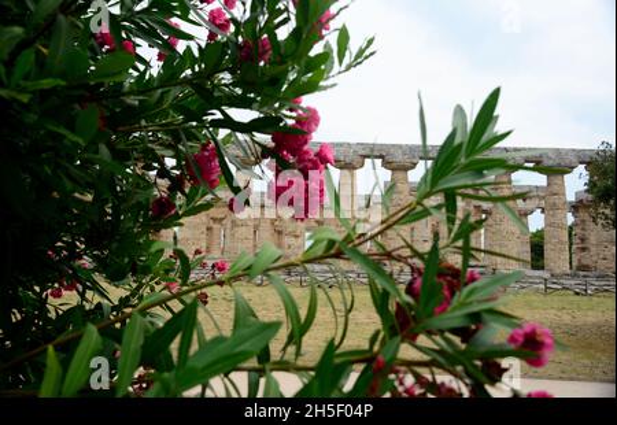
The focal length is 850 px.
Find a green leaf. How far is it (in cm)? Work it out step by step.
Pixel: (225, 354)
Endpoints: (176, 383), (280, 324)
Apparent size = √((280 - 176)² + (383 - 324)²) = 120 px
Real size ≈ 13.8 cm
Distance from the camera = focal length · real size / apparent size = 850 · 13.8 / 120 = 97.8 cm
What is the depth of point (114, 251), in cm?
120.4
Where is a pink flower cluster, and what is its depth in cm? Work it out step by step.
Pixel: (303, 165)
Endpoints: (300, 100), (300, 218)
Apparent size = 218 - 100 = 118 px
Real size ≈ 15.6 cm
Distance from the camera = focal length · real size / apparent size = 850 · 15.6 / 118 = 112.4 cm
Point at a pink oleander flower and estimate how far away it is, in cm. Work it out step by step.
Pixel: (534, 343)
Endpoints: (514, 329), (549, 355)
Apparent size = √((549 - 514)² + (355 - 329)²) = 44 px
Real size ≈ 4.9 cm
Distance from the camera = focal length · real size / apparent size = 850 · 4.9 / 44 = 94.7 cm
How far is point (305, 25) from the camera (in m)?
1.065
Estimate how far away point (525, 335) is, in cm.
97.3
